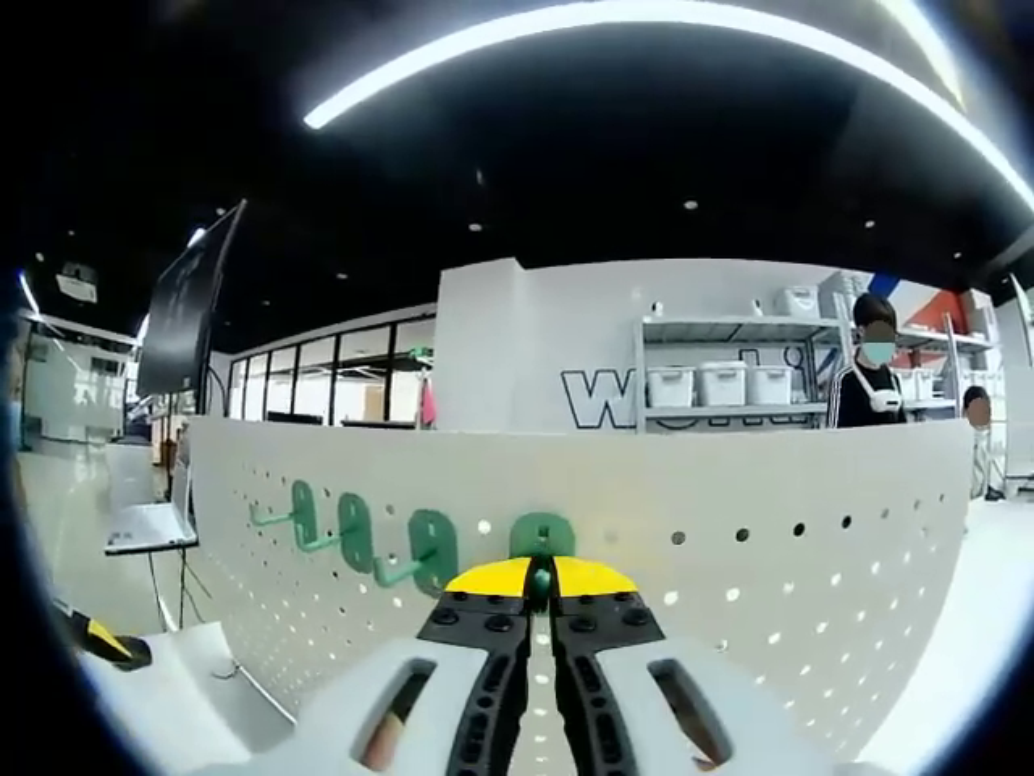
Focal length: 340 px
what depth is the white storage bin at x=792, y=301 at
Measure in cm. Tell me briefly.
176.0 cm.

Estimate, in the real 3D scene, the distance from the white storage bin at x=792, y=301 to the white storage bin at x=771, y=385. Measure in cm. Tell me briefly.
Best guess: 64.6 cm.

